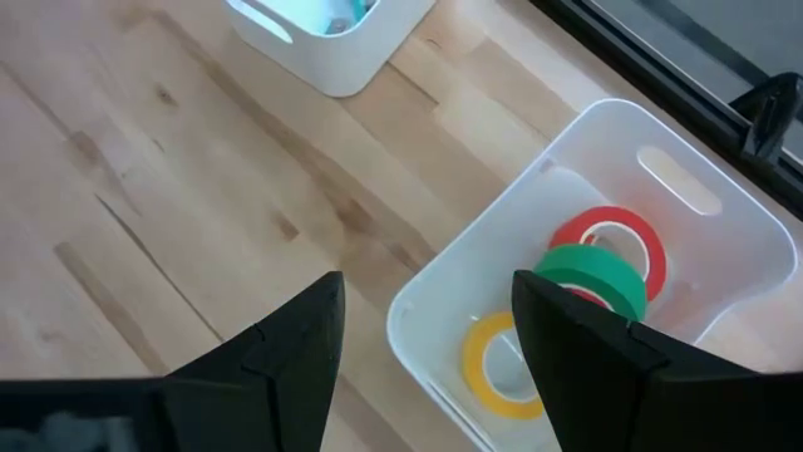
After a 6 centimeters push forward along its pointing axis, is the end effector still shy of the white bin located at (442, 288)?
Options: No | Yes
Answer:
Yes
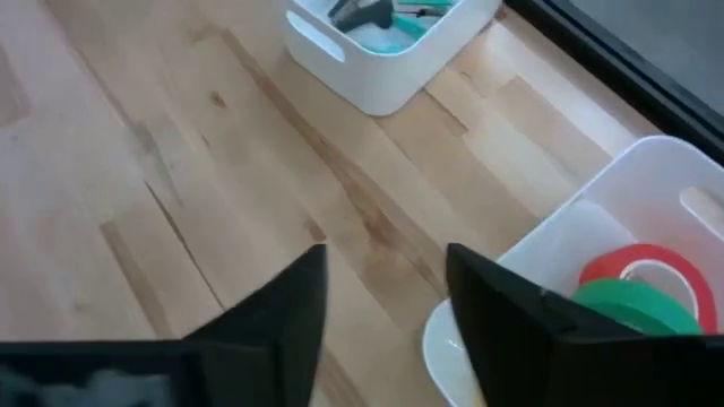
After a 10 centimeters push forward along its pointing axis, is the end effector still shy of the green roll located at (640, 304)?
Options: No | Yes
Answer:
No
